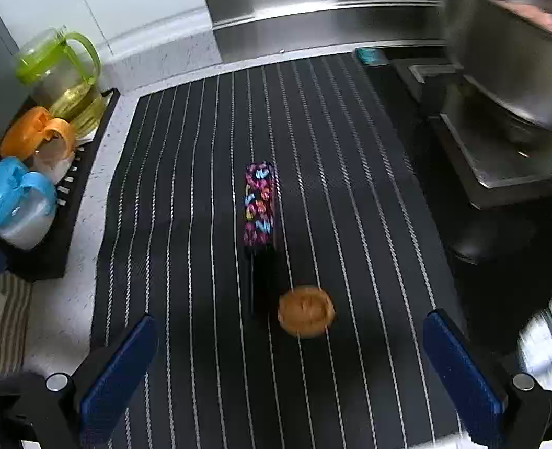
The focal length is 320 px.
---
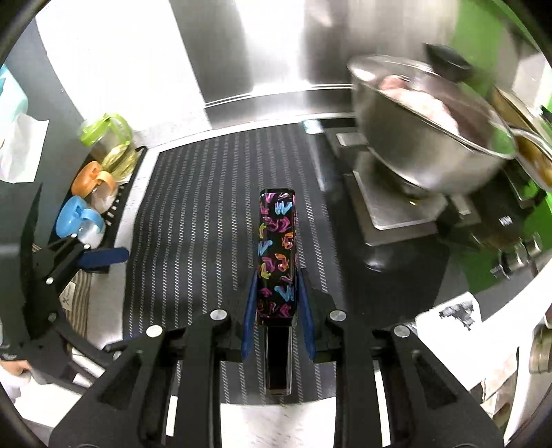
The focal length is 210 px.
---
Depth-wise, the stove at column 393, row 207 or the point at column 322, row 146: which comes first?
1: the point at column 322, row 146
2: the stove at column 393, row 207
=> 2
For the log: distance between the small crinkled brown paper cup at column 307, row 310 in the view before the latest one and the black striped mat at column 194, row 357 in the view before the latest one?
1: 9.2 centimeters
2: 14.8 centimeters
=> 1
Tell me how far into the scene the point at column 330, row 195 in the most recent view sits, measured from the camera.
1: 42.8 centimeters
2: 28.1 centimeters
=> 2
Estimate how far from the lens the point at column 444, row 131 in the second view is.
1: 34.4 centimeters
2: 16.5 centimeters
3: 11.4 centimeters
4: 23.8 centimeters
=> 3
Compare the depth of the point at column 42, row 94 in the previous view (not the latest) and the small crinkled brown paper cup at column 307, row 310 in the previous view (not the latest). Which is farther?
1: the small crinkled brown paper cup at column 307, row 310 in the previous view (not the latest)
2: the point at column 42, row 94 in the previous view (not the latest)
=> 2
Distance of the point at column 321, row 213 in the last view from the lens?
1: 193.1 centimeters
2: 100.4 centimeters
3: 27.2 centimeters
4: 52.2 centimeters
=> 3
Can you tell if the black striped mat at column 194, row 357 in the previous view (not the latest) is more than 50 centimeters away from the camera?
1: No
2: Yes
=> 1
